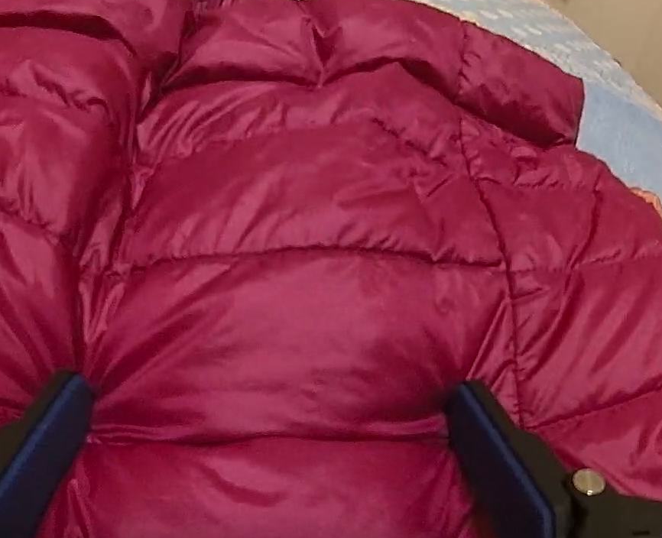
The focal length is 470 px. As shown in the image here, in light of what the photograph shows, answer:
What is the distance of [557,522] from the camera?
0.06 metres

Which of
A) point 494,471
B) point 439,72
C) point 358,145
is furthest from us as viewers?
point 439,72

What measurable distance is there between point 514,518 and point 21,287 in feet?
0.38

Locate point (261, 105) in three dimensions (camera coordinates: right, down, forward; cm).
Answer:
(-2.1, -5.1, 13.8)

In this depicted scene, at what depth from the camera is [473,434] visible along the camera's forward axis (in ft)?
0.31

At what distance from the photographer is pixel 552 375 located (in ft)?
0.36

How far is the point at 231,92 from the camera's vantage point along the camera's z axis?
0.14m

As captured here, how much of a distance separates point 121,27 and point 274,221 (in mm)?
94

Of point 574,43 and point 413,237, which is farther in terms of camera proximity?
point 574,43

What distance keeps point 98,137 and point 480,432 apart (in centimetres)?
12.1

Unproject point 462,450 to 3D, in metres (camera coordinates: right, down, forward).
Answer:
(0.030, 0.040, 0.096)

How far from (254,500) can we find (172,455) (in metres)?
0.02

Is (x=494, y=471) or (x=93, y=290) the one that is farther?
(x=93, y=290)

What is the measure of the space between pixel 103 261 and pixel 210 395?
4.6 centimetres

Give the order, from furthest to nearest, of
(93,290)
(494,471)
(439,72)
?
(439,72) > (93,290) > (494,471)

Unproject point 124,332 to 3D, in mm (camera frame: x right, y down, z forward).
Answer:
(-46, 15, 97)

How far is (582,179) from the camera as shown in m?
0.16

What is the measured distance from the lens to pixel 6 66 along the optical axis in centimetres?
11.3

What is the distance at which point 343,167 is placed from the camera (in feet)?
0.40

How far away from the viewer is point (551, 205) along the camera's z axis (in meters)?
0.14

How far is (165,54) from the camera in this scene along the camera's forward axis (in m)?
0.14

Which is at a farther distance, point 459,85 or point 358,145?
point 459,85

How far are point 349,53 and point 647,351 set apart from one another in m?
0.14
